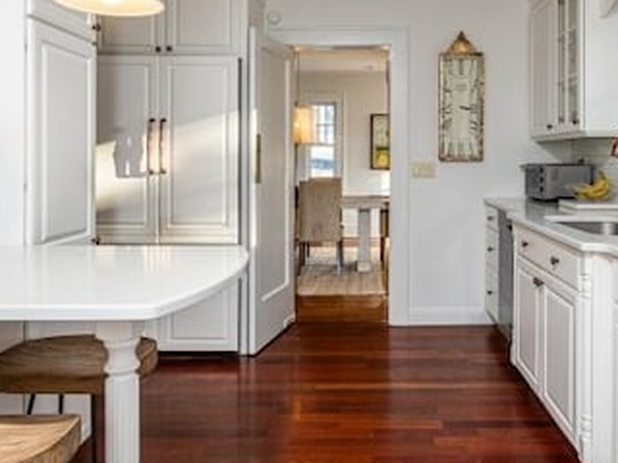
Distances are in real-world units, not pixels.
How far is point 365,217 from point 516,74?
2698mm

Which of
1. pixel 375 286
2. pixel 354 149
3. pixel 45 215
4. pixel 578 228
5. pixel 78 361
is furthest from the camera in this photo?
pixel 354 149

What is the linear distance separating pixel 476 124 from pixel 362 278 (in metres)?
2.35

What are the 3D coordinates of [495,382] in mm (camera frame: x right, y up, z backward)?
(998, -802, -3328)

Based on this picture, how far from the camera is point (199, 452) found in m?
2.71

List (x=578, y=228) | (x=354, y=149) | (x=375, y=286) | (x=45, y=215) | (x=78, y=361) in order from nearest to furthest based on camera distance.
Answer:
(x=78, y=361)
(x=45, y=215)
(x=578, y=228)
(x=375, y=286)
(x=354, y=149)

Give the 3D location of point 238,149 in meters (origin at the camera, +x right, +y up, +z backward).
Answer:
(-0.41, 0.50, -3.86)

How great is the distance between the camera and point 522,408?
2.97 metres

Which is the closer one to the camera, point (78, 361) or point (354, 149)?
point (78, 361)

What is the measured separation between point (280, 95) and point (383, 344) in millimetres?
1792

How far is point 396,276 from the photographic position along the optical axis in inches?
179

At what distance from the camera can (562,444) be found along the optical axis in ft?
8.46

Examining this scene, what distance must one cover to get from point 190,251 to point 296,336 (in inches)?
96.6

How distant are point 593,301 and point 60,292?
1698mm

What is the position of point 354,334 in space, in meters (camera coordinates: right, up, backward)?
(0.33, -0.69, -4.35)

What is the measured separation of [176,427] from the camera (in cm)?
297

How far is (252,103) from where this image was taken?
3.82 metres

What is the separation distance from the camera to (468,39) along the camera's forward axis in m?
4.35

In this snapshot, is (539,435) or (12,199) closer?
(12,199)

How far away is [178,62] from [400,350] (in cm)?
222

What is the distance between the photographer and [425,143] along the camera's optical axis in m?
4.47

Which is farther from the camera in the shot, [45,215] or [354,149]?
[354,149]

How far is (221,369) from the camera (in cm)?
378
